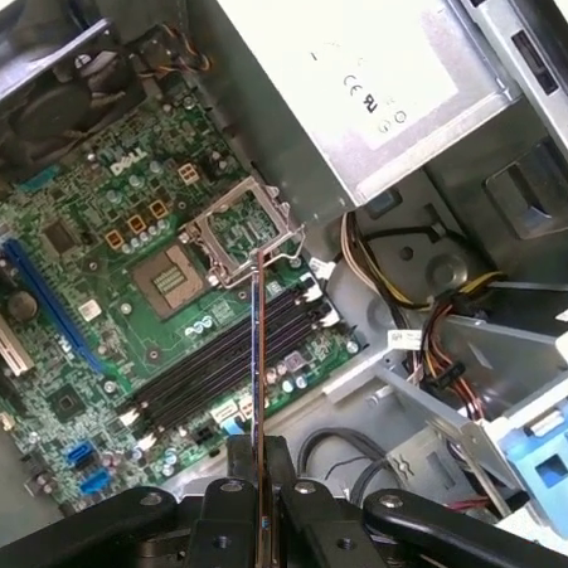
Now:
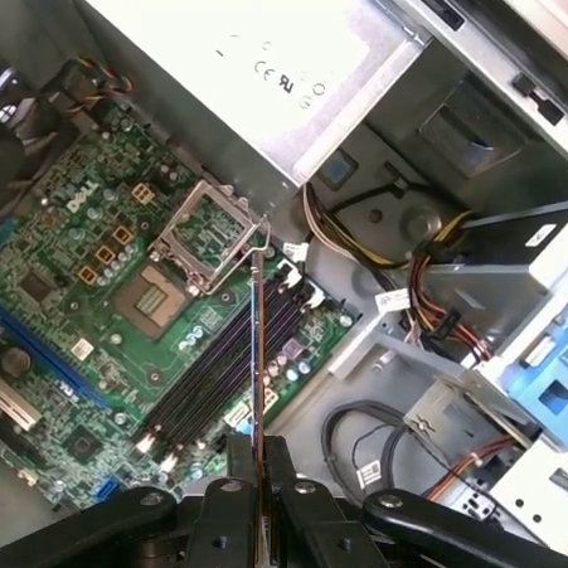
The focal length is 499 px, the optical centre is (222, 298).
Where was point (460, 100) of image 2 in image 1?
[531, 162]
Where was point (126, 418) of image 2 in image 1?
[115, 388]
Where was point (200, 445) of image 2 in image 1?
[181, 432]
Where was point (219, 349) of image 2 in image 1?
[224, 344]
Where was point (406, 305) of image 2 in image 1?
[415, 346]
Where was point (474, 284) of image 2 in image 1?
[489, 342]
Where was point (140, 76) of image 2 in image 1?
[221, 58]
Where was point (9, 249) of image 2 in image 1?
[43, 195]
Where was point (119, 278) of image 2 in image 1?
[143, 250]
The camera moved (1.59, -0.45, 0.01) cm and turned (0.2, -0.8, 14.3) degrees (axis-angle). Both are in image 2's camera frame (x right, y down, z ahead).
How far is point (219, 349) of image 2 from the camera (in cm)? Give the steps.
In image 1: (224, 344)
Lens distortion: small
With the camera's turn undone = (224, 344) rotated by (-0.2, 0.8, -14.3) degrees = (242, 343)
Parallax in x = 242 - 219 = 23 px
Pixels from centre = 242 - 222 = 20 px
Depth = (focal length * move right - pixels from centre * move ahead) / parallax = (499 * 1.59 - 20 * 0.01) / 23 = (793.41 - 0.2) / 23 = 793.21 / 23 = 34.5 cm
